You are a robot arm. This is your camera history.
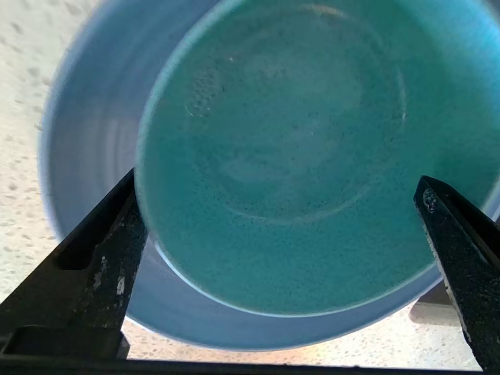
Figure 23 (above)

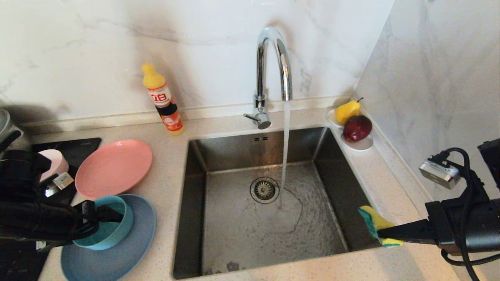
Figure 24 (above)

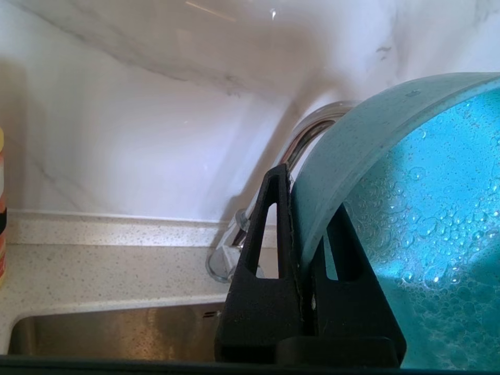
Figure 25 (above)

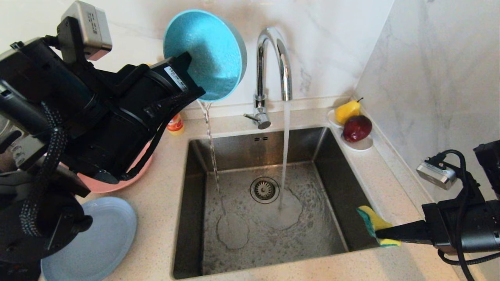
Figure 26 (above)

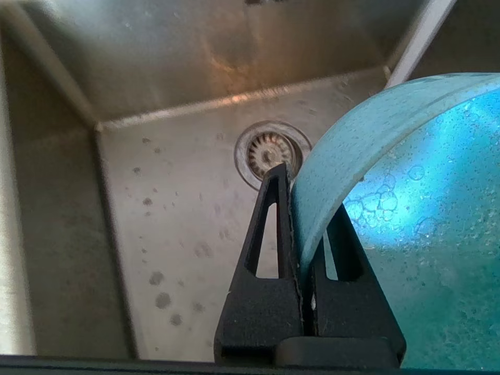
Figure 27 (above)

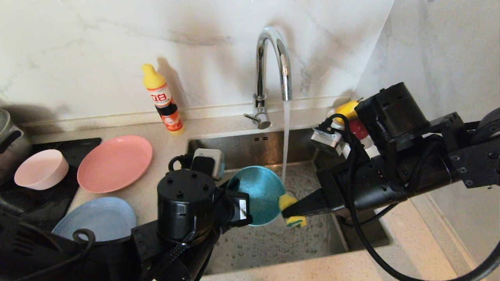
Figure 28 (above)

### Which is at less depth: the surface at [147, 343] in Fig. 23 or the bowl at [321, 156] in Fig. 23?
The bowl at [321, 156] in Fig. 23

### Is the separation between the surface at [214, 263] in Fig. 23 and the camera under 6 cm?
Nope

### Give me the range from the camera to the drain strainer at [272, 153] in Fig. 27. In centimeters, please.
About 49.4 cm

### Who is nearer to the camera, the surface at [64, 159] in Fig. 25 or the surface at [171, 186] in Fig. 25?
The surface at [64, 159] in Fig. 25

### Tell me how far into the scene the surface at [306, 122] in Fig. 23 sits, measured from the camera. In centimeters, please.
About 15.1 cm

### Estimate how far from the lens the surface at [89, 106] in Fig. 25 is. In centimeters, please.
About 37.5 cm

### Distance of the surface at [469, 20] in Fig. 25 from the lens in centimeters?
About 46.8 cm

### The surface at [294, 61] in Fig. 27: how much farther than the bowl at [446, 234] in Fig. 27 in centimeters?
About 31.8 cm

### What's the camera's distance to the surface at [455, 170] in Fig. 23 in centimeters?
About 13.4 cm

